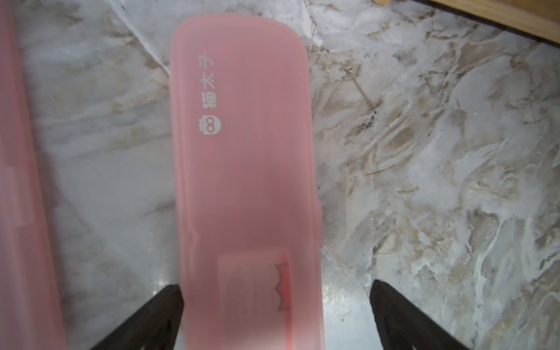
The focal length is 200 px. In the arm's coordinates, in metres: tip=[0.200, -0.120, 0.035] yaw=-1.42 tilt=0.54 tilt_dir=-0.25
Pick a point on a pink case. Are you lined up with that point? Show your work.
Pink case: at (249, 208)
Going straight down, the gripper lands at: (272, 283)
Offset right in the picture ~ -0.013 m
Offset up in the picture ~ 0.037 m
Picture right, in the arm's axes = (cos(yaw), sin(yaw)) = (cos(-1.42), sin(-1.42)) = (0.150, -0.989)
Picture up, in the arm's axes = (-sin(yaw), cos(yaw)) = (0.989, 0.150)
Move = offset right * picture right + offset up * picture up = -0.013 * (0.150, -0.989) + 0.037 * (0.989, 0.150) = (0.035, 0.018) m
Goal = tip + move = (0.200, -0.120) + (0.035, 0.018) = (0.235, -0.102) m
Length of the move = sqrt(0.035**2 + 0.018**2) = 0.039 m
Lined up (within 0.02 m)? 0.039 >= 0.02, so no
